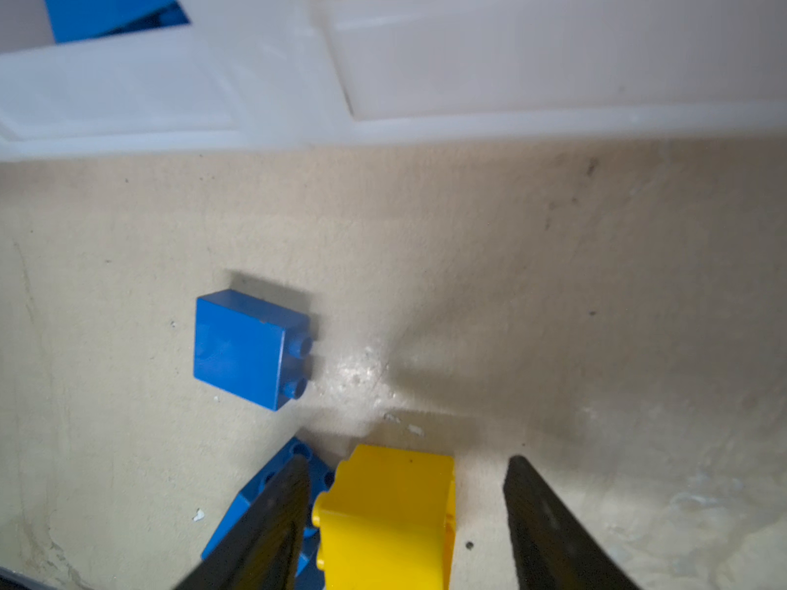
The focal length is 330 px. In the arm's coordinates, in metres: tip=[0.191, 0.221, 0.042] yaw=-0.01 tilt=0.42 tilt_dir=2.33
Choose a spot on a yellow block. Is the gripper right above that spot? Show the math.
Yellow block: pixel (384, 515)
Where the gripper would land: (429, 420)
Offset right in the picture ≈ -0.008 m
Offset up in the picture ≈ -0.014 m
Picture right, in the arm's axes = (cos(yaw), sin(yaw)) = (cos(-0.01), sin(-0.01)) = (1.000, -0.010)
Picture up, in the arm's axes = (-sin(yaw), cos(yaw)) = (0.010, 1.000)
Move = offset right × picture right + offset up × picture up = -0.008 × (1.000, -0.010) + (-0.014) × (0.010, 1.000) = (-0.008, -0.014) m
New position = tip + move = (0.191, 0.221) + (-0.008, -0.014) = (0.183, 0.207) m
Distance to move = √((-0.008)² + (-0.014)²) = 0.016 m
Lined up (within 0.02 m)? 0.016 < 0.02, so yes
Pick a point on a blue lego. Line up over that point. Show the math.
Blue lego: pixel (253, 337)
Where the gripper would land: (429, 420)
Offset right in the picture ≈ -0.061 m
Offset up in the picture ≈ 0.030 m
Picture right, in the arm's axes = (cos(yaw), sin(yaw)) = (cos(-0.01), sin(-0.01)) = (1.000, -0.010)
Picture up, in the arm's axes = (-sin(yaw), cos(yaw)) = (0.010, 1.000)
Move = offset right × picture right + offset up × picture up = -0.061 × (1.000, -0.010) + 0.030 × (0.010, 1.000) = (-0.061, 0.031) m
New position = tip + move = (0.191, 0.221) + (-0.061, 0.031) = (0.130, 0.252) m
Distance to move = √((-0.061)² + 0.031²) = 0.068 m
Lined up before moving (within 0.02 m)? 0.068 ≥ 0.02, so no
